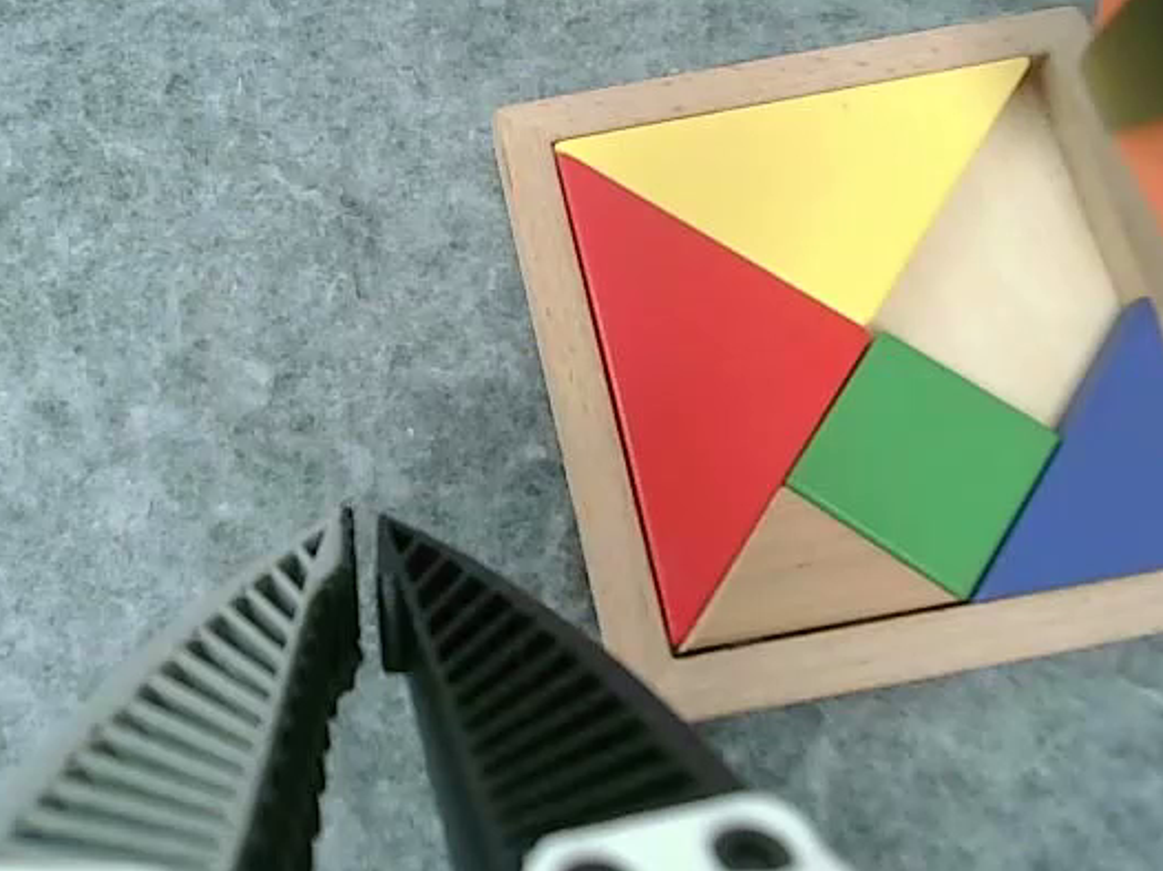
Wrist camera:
Left/right direction to push the yellow triangle at column 821, row 173 to the tray at column 545, row 326: left.
To reach the green square, the tray at column 545, row 326 would have to move horizontally in the image, toward the right.
With the red triangle at column 699, row 357 as the reference, the green square lies to the right in the picture.
Considering only the image's vertical axis, the way the yellow triangle at column 821, row 173 lies from the green square is up.
